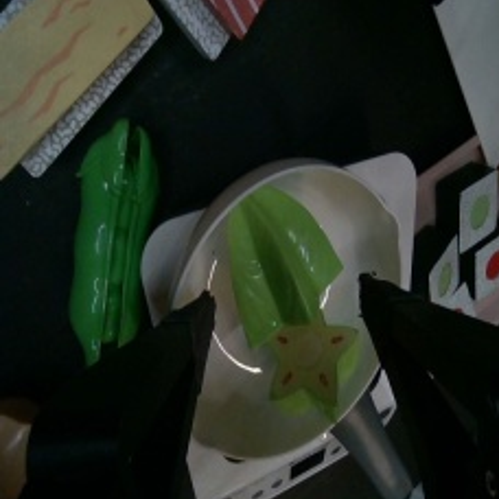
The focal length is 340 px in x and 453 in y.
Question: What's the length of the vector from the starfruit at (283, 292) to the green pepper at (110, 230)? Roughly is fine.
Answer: 0.08m

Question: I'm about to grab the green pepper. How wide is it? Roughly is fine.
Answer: 0.03m

